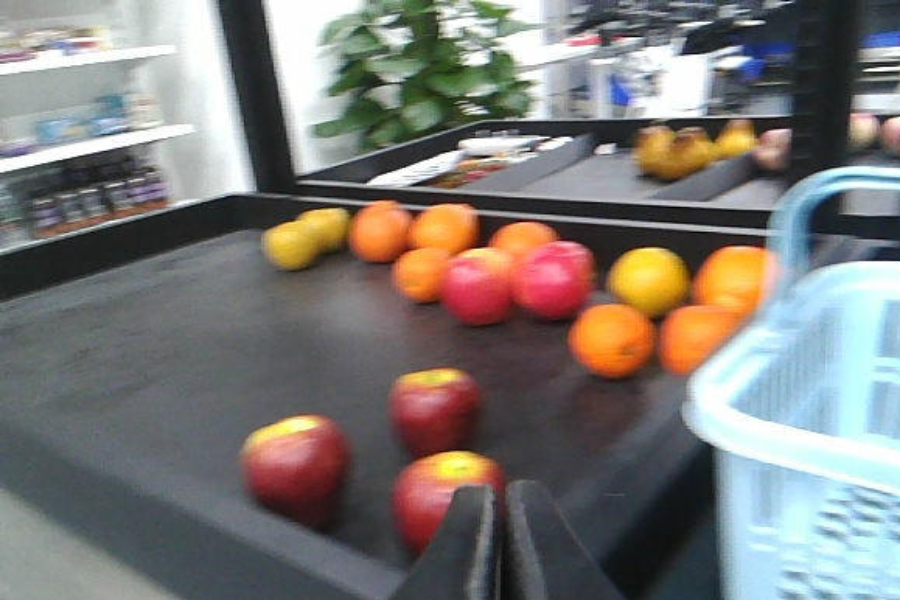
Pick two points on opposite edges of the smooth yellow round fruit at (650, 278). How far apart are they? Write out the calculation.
True size ≈ 8.7 cm
Edge pixels: (618, 260), (684, 298)
Apparent size = √((684 − 618)² + (298 − 260)²) = 76 px
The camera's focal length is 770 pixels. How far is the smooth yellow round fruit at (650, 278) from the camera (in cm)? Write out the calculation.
Distance from the camera = focal length × true size / apparent size = 770 × 8.7 / 76 = 88.1 cm
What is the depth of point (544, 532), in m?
0.099
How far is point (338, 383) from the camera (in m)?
0.834
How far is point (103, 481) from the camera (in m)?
0.564
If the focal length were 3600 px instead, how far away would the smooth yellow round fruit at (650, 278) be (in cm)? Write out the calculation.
Distance from the camera = focal length × true size / apparent size = 3600 × 8.7 / 76 = 412.1 cm
